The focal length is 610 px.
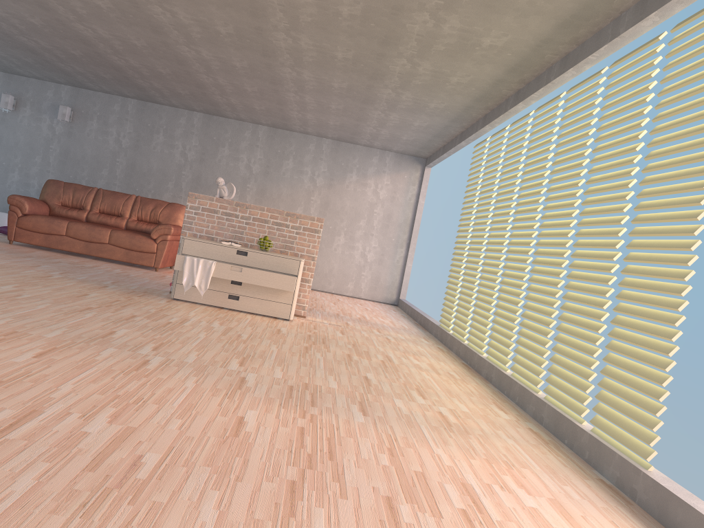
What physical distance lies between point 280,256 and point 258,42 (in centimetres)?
196

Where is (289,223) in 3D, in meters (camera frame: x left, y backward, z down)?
(0.64, -6.30, -0.42)

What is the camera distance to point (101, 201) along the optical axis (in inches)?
344

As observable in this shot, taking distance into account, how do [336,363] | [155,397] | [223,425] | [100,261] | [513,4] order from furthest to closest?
[100,261]
[336,363]
[513,4]
[155,397]
[223,425]

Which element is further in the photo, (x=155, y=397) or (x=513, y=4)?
(x=513, y=4)

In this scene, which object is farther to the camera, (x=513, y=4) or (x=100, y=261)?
(x=100, y=261)

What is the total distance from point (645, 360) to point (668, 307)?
27 centimetres

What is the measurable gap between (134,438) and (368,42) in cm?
378

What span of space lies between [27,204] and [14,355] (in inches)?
230

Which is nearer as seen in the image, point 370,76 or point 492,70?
point 492,70

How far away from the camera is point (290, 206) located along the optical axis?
9.92 meters

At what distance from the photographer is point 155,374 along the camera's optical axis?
10.1 feet

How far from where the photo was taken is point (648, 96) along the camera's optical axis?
10.4 feet

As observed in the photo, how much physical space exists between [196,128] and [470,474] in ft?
27.7

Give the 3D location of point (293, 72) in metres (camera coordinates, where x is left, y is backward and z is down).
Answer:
(0.60, -6.28, -1.97)

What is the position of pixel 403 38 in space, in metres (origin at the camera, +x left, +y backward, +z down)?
(-0.40, -4.68, -1.73)

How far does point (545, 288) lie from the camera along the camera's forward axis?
4.06m

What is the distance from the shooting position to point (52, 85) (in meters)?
9.63

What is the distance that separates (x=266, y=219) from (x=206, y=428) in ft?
13.2

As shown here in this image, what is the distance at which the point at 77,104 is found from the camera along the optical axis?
31.7 ft

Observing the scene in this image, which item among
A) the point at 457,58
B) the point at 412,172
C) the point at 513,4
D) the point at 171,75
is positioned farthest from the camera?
the point at 412,172

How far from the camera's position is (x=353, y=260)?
10016 millimetres

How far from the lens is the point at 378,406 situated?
3308 millimetres
